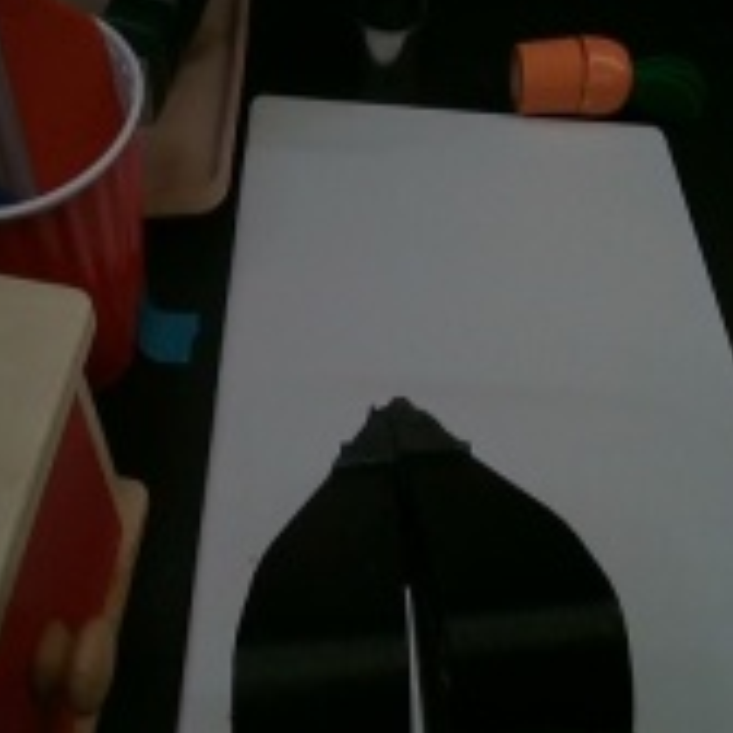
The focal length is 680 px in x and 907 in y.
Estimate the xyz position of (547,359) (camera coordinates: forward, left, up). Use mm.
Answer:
(326, -88, 3)

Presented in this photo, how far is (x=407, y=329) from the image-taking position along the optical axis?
331 millimetres

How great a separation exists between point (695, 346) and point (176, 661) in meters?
0.266

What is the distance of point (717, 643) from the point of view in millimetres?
265

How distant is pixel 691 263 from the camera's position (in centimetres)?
36.2

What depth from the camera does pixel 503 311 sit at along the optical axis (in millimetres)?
339

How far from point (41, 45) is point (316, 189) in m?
0.154

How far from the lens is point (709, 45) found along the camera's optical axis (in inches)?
18.52

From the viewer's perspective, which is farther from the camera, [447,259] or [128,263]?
[447,259]

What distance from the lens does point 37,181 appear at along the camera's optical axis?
0.887ft

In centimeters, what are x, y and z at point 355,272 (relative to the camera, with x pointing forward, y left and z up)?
(34.8, 0.6, 3.7)

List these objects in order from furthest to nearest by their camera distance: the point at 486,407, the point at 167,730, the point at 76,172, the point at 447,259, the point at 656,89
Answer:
the point at 656,89 → the point at 447,259 → the point at 486,407 → the point at 76,172 → the point at 167,730

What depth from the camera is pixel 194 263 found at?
0.354 metres

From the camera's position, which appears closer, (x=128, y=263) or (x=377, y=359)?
(x=128, y=263)

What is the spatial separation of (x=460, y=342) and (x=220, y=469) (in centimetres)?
12.2

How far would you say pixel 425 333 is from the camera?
331mm

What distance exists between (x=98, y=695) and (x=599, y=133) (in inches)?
13.96

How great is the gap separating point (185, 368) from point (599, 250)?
223mm

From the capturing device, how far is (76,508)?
0.747ft

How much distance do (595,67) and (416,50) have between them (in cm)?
12.0

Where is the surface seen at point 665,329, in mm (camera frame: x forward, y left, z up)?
(339, -152, 14)

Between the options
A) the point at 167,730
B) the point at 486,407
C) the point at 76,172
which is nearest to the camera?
the point at 167,730

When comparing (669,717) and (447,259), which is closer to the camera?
(669,717)
